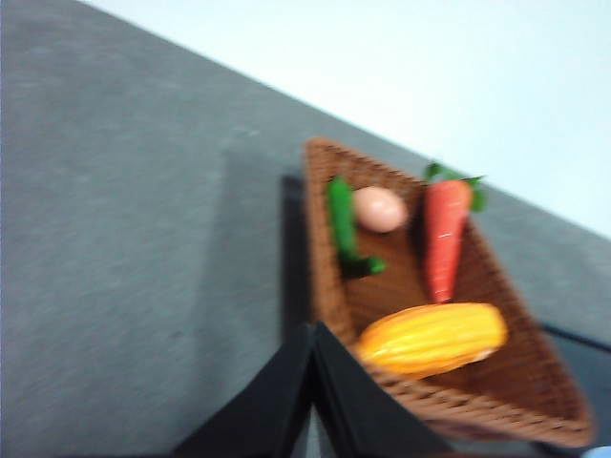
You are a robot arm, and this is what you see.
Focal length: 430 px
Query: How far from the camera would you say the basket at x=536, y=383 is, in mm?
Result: 310
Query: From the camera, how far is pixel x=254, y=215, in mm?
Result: 395
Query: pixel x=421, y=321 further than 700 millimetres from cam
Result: No
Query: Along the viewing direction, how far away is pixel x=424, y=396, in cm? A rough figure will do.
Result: 23
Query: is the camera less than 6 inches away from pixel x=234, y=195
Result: No
